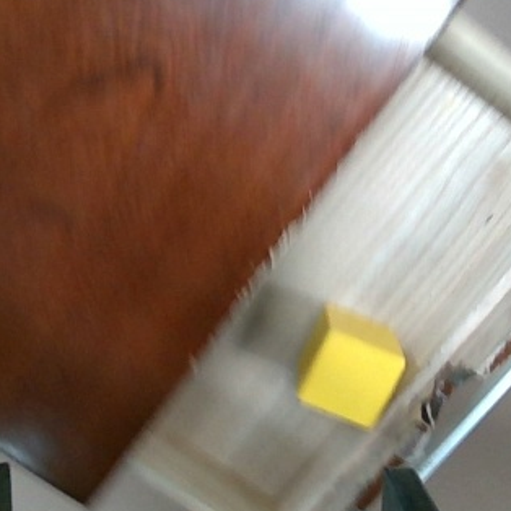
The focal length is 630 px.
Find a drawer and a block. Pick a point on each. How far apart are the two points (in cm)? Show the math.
Drawer: at (445, 202), depth: about 38.4 cm
Block: at (349, 363), depth: about 36.0 cm
Gap across the image: about 11.3 cm
Depth gap = 38.4 - 36.0 = 2.4 cm
Straight-line distance = sqrt(gap across the image^2 + depth gap^2) = sqrt(11.3^2 + 2.4^2) = 11.6 cm
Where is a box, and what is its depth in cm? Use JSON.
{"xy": [69, 124], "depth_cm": 30.7}
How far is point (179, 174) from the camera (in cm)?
30.6
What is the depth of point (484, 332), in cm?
35.2
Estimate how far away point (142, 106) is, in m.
0.30
